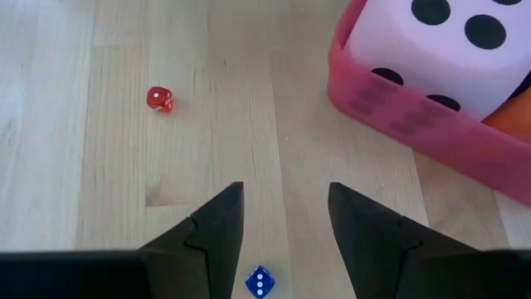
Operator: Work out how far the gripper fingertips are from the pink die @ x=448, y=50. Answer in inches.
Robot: Approximately 3.9 inches
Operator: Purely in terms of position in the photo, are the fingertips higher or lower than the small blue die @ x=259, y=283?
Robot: Higher
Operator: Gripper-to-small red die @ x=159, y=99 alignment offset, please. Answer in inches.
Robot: 3.3 inches to the left / 0.9 inches up
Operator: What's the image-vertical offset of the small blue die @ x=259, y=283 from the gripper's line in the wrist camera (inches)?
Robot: 3.0 inches down
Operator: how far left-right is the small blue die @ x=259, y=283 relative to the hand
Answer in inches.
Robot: 0.5 inches to the left
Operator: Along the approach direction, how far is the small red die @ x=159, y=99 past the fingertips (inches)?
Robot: Approximately 3.7 inches
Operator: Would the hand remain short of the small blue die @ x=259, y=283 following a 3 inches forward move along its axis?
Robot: No
